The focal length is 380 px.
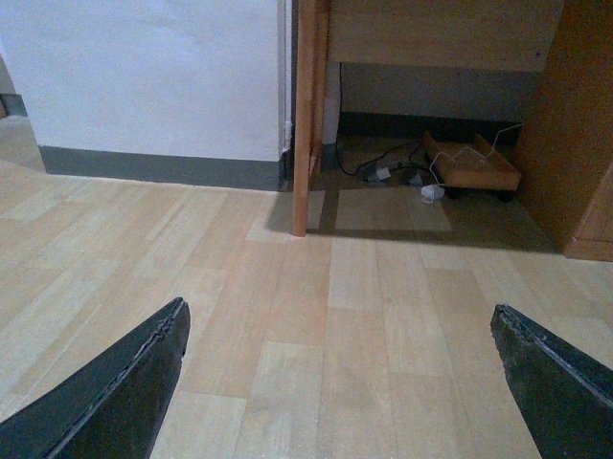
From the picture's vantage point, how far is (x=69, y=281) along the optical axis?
0.885m

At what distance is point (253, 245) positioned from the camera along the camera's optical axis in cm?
103.6

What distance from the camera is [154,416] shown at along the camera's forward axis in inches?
3.27

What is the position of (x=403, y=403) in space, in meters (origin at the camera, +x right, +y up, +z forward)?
(0.165, -0.284, 0.642)

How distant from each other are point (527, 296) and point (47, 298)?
1091 mm

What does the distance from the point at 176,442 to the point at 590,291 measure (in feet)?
3.173

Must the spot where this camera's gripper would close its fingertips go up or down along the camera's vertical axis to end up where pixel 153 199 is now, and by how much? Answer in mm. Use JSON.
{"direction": "up", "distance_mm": 136}

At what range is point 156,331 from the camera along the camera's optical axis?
0.083 m

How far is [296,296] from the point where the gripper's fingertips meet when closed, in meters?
0.775

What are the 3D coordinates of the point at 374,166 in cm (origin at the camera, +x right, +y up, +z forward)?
(26.5, 26.6, 149.4)

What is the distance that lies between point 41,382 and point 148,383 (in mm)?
736

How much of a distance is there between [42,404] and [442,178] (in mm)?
1398

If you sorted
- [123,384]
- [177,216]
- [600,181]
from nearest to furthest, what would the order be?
[123,384]
[600,181]
[177,216]

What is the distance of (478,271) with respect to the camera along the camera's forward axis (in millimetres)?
976

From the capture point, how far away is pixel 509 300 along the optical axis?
0.875m

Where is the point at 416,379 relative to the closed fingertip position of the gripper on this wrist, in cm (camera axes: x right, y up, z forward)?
(18.9, -23.8, 58.3)

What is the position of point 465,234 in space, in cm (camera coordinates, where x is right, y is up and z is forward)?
(47.4, 0.1, 113.0)

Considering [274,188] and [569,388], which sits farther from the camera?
[274,188]

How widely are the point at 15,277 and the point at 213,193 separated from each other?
1.927 ft

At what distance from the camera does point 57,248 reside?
38.90 inches

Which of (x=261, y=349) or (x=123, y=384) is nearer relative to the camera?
(x=123, y=384)

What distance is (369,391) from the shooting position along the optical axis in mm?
660

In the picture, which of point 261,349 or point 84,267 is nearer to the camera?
point 261,349

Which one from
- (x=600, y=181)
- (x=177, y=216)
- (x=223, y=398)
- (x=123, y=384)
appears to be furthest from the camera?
(x=177, y=216)

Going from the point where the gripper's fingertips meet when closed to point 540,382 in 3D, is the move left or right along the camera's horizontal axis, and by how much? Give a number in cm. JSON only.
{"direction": "right", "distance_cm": 4.2}

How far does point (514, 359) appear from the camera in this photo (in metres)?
0.090

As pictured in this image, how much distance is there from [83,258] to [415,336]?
0.818 meters
